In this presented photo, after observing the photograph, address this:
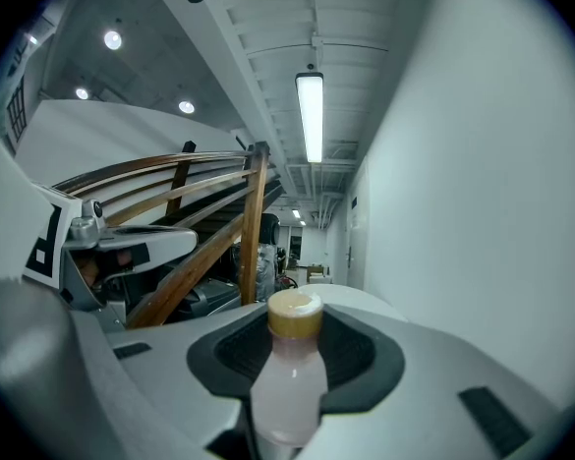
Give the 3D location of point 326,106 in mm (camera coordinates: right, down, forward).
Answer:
(357, -1184, 1150)

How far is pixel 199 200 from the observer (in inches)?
84.21

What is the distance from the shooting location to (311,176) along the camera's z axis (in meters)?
2.266

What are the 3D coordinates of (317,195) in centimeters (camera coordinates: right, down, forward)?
(63.4, -73.5, 301.5)

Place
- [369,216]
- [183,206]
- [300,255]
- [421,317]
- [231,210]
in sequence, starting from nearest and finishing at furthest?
[421,317] → [369,216] → [231,210] → [183,206] → [300,255]

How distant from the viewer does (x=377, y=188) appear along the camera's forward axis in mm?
1071

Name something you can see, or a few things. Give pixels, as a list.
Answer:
- bottle (288, 395)

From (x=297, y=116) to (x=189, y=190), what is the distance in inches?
52.24

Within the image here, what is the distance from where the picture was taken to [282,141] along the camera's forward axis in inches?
69.05

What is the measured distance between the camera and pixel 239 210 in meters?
1.532

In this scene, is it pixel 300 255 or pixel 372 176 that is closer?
pixel 372 176

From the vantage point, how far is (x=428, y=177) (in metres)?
0.475

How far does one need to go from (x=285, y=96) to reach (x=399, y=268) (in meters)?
1.659

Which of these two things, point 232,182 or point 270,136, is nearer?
point 270,136

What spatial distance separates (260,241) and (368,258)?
1.789 metres

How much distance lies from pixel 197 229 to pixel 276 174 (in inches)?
58.96

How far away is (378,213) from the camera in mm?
1048

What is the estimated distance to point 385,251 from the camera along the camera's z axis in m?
0.899
